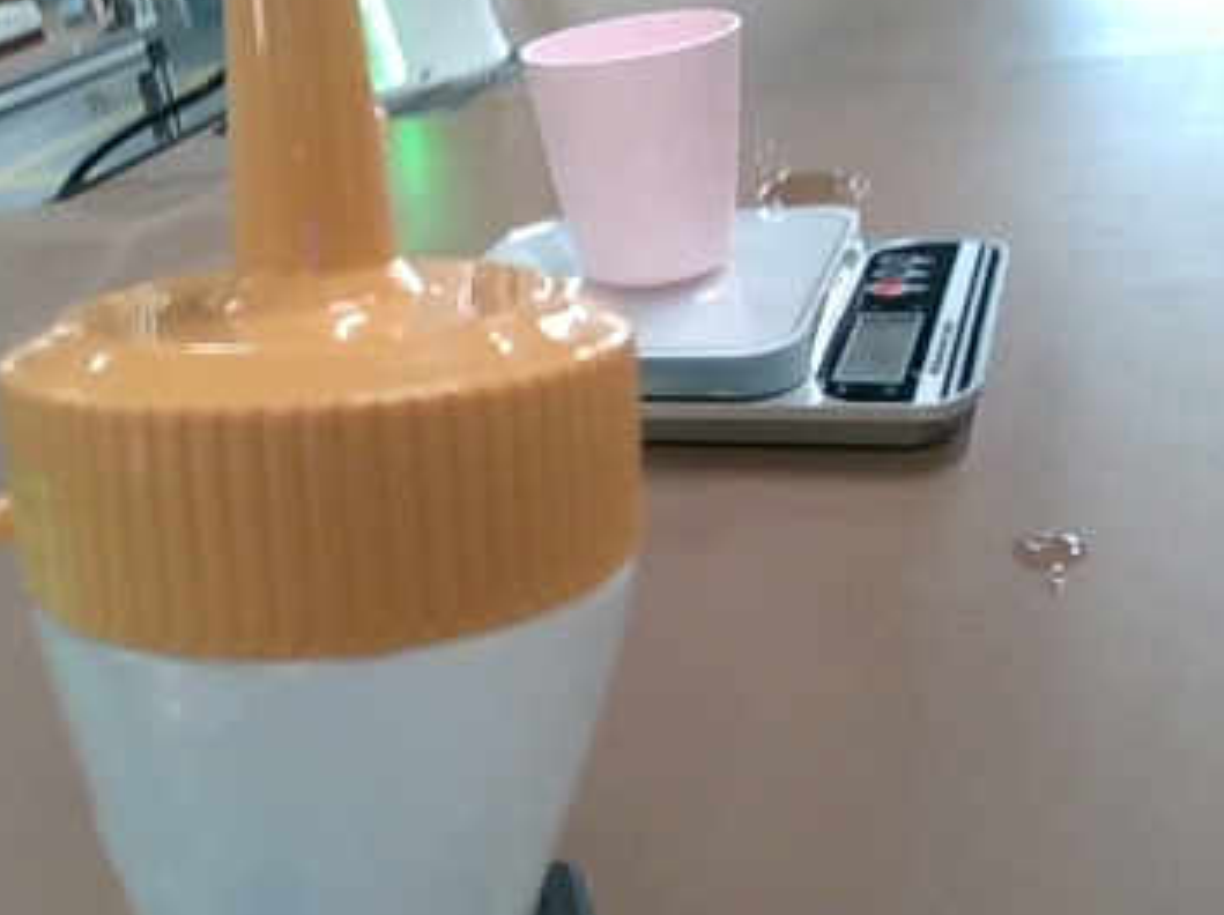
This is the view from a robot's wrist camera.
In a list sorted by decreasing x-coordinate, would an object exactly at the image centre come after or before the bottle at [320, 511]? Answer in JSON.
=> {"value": "before"}
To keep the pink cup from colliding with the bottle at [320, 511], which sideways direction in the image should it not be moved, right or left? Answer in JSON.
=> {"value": "left"}
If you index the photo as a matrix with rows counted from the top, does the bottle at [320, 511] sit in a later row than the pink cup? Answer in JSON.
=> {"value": "yes"}
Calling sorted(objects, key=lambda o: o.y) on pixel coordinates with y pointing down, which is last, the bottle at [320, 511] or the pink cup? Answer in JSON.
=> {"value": "the bottle"}
